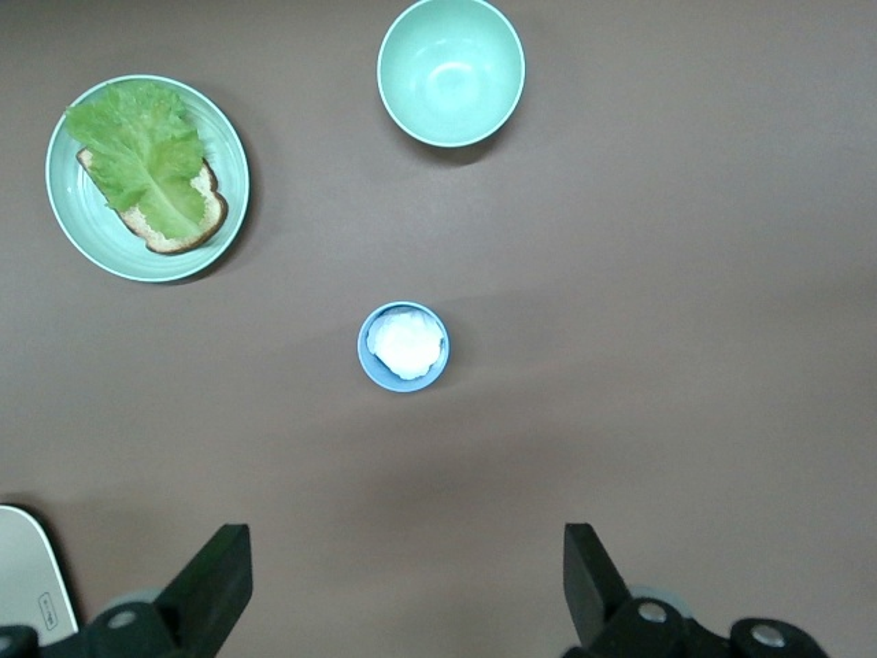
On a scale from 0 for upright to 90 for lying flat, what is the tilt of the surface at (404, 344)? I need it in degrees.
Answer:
Roughly 89°
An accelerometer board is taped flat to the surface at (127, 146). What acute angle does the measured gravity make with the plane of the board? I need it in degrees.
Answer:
Roughly 85°
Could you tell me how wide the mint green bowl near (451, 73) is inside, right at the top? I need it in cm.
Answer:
Roughly 12.8 centimetres
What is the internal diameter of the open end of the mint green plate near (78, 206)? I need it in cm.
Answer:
Roughly 18.6 centimetres
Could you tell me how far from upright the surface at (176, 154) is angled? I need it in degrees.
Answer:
Roughly 62°
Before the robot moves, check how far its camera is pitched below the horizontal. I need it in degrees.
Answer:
Roughly 84°
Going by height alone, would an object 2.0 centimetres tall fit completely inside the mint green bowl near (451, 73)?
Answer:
Yes
